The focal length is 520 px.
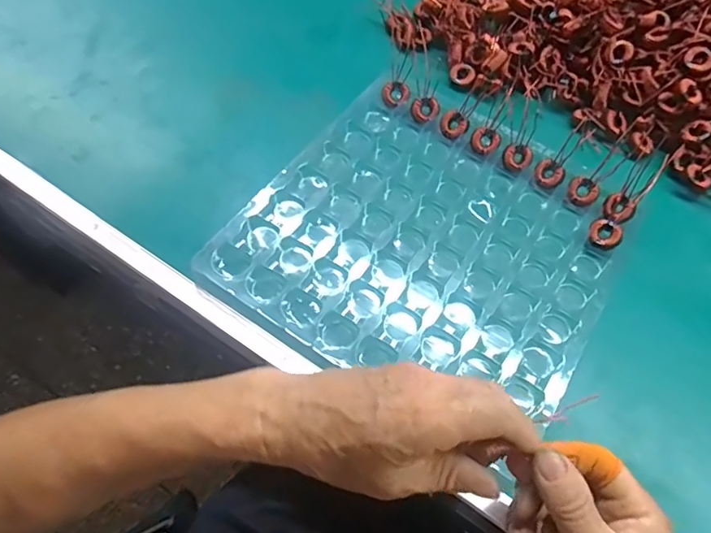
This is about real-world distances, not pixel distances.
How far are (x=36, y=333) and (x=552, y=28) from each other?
119.6cm

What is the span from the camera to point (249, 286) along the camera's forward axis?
0.407 m

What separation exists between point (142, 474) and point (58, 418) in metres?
0.054

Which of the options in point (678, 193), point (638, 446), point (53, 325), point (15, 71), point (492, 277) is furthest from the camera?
point (53, 325)

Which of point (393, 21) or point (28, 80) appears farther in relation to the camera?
point (393, 21)

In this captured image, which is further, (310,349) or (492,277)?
(492,277)

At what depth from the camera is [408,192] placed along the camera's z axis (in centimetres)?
46.0

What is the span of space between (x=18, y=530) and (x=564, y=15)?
1.970 ft

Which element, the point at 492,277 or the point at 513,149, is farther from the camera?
the point at 513,149

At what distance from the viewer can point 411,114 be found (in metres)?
0.498

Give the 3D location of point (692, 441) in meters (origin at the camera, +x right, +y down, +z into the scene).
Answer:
(0.247, 0.128, 0.360)

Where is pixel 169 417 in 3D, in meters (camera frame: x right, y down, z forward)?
(-0.098, 0.080, 0.283)

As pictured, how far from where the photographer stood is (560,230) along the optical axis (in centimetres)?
43.7

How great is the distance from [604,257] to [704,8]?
26.4 cm

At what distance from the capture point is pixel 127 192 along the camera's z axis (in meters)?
0.464

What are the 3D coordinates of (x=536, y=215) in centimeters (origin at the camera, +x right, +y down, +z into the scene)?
(16.1, -4.5, 44.6)

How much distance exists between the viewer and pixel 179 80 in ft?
1.737

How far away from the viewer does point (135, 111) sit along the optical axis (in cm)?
50.1

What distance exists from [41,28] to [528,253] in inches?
21.29

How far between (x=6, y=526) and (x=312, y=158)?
1.074 feet

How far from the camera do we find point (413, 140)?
490 mm

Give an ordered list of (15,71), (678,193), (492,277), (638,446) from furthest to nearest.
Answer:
(15,71) > (678,193) > (492,277) > (638,446)

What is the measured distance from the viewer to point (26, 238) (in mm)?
1160
